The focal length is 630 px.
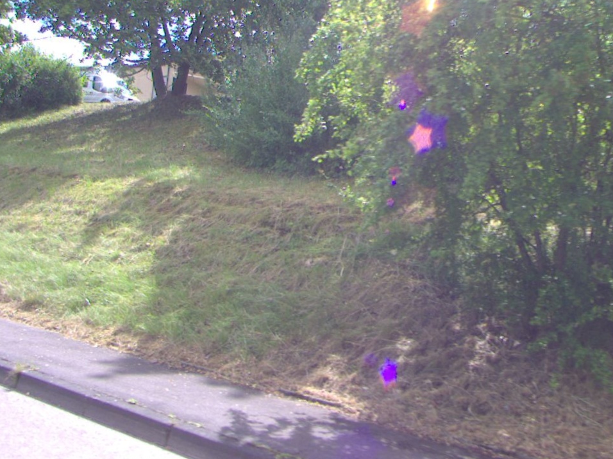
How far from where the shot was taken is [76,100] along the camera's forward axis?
30516 millimetres

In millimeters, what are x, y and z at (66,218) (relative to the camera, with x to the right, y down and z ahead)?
(-4410, -166, 12418)

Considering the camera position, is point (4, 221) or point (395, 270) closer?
point (395, 270)

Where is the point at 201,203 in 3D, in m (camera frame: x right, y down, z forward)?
(-1.79, -0.43, 11.42)

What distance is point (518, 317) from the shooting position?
21.2ft

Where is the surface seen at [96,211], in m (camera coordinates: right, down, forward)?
(-3.82, -0.30, 12.25)

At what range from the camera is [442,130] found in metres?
5.12

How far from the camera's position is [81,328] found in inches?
328

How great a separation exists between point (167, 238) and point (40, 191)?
198 inches

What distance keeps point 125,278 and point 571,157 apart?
645cm

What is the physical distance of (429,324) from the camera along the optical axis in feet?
22.6

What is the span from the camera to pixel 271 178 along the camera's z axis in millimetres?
13333

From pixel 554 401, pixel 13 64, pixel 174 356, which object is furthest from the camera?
pixel 13 64

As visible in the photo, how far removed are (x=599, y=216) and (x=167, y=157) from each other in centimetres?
1272

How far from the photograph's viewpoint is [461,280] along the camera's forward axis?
738 centimetres

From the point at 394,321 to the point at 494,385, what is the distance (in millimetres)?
1535

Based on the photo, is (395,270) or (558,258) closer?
(558,258)

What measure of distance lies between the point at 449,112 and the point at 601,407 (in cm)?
278

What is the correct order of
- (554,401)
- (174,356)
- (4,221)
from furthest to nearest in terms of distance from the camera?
(4,221) > (174,356) > (554,401)

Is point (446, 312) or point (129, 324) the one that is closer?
point (446, 312)

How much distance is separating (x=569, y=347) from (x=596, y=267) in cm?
80

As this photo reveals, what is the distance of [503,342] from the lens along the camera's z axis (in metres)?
6.32

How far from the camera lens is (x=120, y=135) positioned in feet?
66.2
